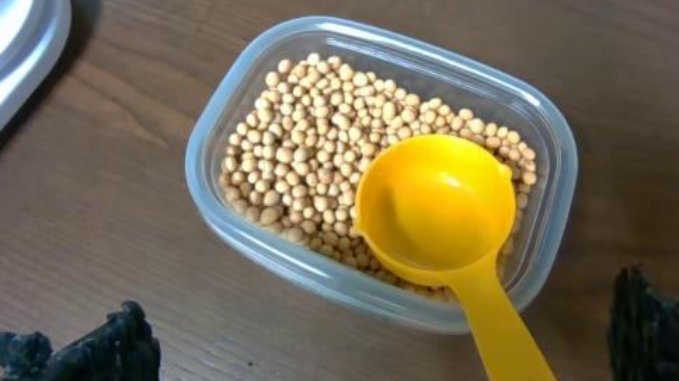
- Looking at the image, how far left or right of the fingertips is the bright yellow scoop near (444, 210)?
- right by 3.6 cm
- What's the camera's distance to the bright yellow scoop near (444, 210)?
- 21.3 cm
